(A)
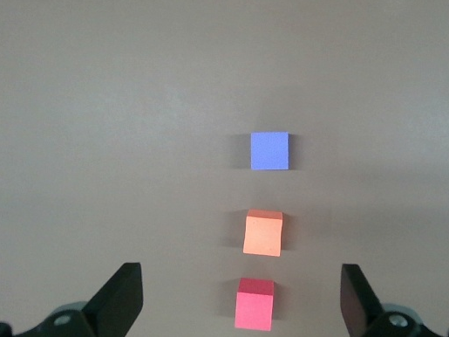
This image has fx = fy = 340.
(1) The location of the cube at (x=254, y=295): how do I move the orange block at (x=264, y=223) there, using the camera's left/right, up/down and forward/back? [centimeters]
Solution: left by 1.6, then down by 12.2, then forward by 1.1
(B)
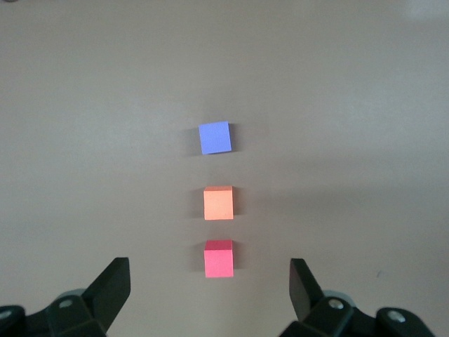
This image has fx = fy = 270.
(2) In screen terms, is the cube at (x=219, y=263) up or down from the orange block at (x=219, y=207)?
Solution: down
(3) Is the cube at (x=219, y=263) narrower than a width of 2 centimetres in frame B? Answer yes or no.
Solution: No.
